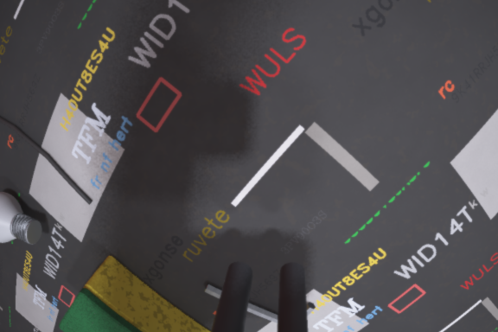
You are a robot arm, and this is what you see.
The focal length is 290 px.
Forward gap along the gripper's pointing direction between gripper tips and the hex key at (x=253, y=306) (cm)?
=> Something like 3.4 centimeters.
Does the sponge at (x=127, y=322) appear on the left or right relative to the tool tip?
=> Left, that's it.
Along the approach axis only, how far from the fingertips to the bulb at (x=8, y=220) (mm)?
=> Still 14 millimeters.
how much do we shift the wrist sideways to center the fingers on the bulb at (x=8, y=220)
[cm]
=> 16.8 centimeters to the left or so.
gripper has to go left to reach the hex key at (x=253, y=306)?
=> Yes.
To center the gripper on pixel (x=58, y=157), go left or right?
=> Hmm, left.
